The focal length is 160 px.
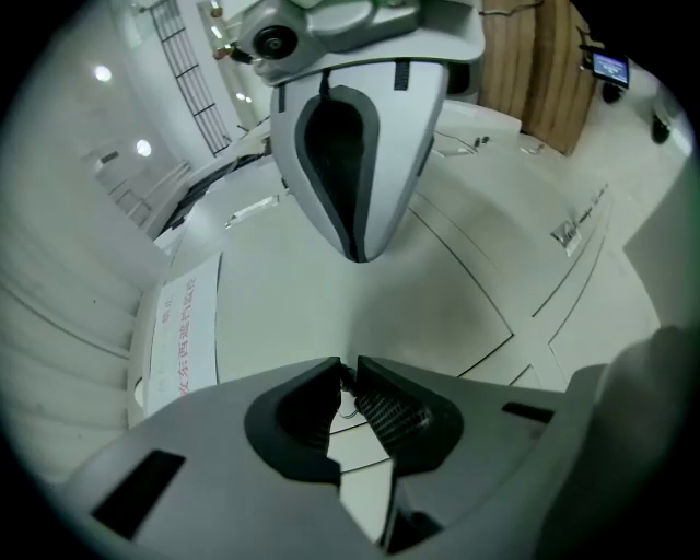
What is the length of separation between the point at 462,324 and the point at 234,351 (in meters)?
0.215

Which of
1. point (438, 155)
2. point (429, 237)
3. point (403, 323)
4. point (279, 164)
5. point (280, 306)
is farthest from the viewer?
point (438, 155)

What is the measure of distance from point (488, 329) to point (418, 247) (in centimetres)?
10.8

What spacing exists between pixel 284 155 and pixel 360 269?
0.120m

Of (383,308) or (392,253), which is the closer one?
(383,308)

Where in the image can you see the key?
[346, 385]

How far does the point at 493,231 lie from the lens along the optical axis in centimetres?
17.5

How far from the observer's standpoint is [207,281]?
0.195 metres

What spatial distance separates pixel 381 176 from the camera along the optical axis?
6.7 cm

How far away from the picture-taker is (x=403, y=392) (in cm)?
6.2

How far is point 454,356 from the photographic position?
11.3cm

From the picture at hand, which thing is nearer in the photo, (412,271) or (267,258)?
(412,271)

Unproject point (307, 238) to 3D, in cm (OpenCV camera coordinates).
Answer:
(-5.3, -4.8, 20.7)

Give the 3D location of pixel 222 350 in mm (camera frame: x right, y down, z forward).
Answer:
(-132, 78, 141)

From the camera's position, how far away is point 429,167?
0.928 ft

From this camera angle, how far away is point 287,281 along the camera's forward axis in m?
0.175

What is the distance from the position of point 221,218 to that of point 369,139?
1.193 feet

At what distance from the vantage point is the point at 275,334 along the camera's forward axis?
0.145 m
